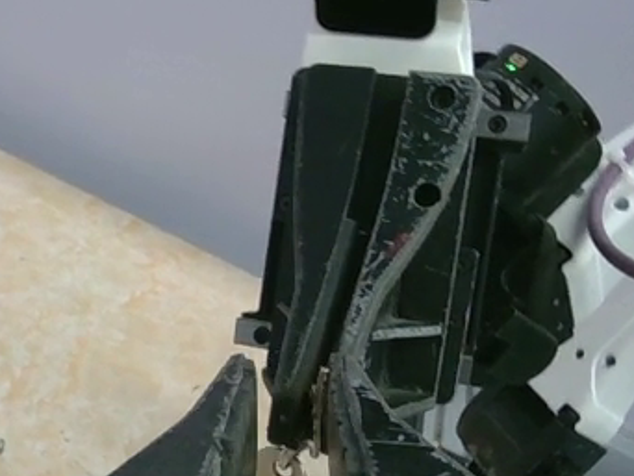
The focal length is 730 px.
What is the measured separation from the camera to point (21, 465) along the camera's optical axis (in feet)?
1.456

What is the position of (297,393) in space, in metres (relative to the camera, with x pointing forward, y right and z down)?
(0.156, -0.004, 0.034)

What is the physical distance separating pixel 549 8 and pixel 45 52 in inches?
20.98

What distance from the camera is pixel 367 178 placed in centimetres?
21.0

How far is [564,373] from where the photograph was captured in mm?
461

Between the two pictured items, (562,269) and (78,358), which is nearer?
(562,269)

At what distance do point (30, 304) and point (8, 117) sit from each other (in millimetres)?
347

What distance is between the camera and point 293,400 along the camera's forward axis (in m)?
0.155

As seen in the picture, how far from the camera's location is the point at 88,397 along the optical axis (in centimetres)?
52.2

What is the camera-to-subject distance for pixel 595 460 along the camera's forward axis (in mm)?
462

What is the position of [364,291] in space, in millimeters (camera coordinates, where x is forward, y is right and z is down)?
(179, 12, 13)

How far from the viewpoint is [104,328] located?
23.69 inches

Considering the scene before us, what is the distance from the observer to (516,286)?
333 millimetres

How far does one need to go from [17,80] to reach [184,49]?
21.1cm

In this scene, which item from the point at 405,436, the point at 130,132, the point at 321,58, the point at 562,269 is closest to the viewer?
the point at 405,436

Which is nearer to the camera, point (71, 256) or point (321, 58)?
point (321, 58)

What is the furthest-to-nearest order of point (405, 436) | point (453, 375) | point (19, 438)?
point (19, 438), point (453, 375), point (405, 436)

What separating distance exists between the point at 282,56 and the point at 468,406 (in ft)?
1.379

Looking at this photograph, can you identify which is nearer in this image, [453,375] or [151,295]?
[453,375]

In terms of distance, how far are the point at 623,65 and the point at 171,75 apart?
0.453m

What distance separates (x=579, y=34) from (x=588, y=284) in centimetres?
40.1

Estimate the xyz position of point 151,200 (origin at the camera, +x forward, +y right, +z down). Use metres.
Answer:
(0.838, -0.193, -0.042)

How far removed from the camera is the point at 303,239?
0.193m
